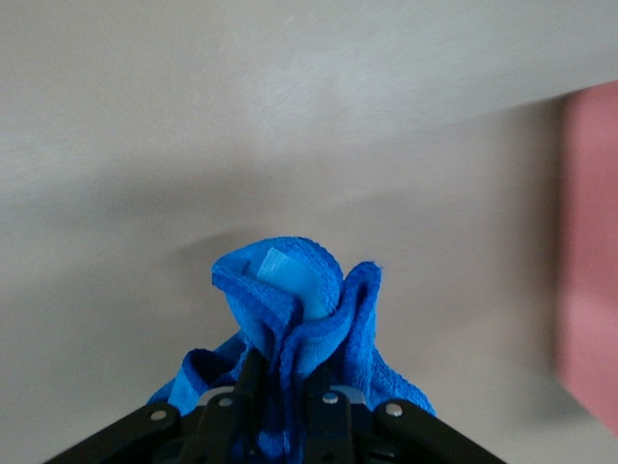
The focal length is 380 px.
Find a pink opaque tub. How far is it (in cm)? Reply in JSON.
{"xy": [589, 251], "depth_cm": 22.9}
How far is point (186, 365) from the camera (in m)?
0.141
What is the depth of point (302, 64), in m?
0.196
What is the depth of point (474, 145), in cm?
21.8
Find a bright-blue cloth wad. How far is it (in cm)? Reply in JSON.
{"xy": [290, 300], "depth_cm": 12.9}
